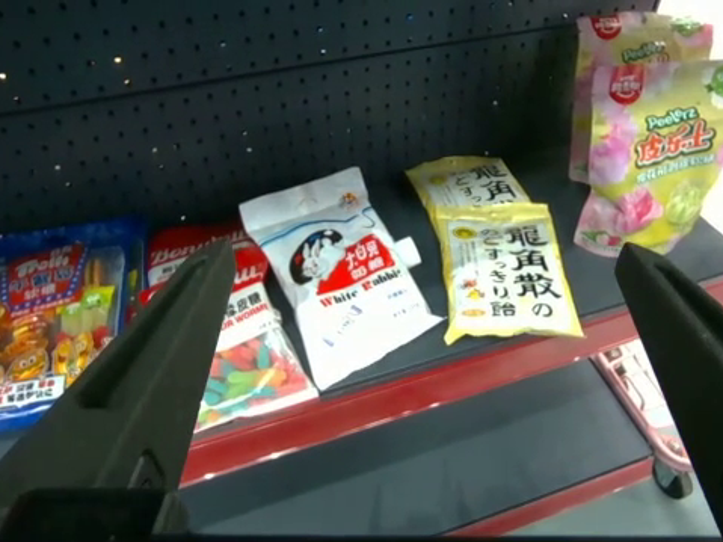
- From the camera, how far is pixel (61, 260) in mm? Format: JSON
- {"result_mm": 532}
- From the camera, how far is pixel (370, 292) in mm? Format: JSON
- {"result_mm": 485}
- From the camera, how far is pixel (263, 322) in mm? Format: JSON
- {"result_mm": 459}
